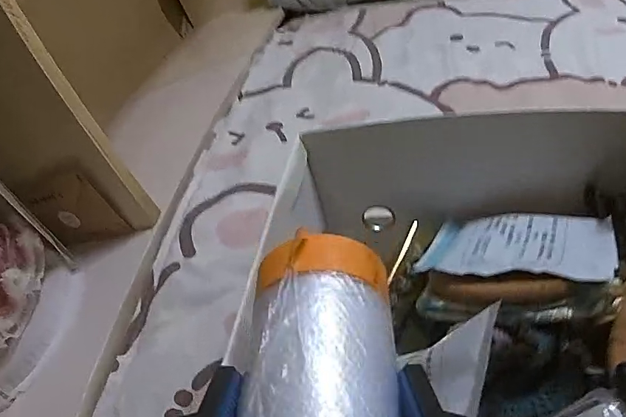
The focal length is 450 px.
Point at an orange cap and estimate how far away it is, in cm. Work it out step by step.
Location: (309, 252)
Edge pixels: (263, 259), (384, 266)
Span in pixels = √((384 − 263)² + (266 − 259)²) = 121 px
True span ≈ 3.5 cm
Depth = focal length × true span ÷ span in pixels = 450 × 3.5 ÷ 121 = 13.0 cm
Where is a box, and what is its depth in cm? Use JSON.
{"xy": [436, 168], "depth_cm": 24.2}
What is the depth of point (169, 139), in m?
0.507
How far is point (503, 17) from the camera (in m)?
0.558
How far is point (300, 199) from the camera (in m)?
0.232
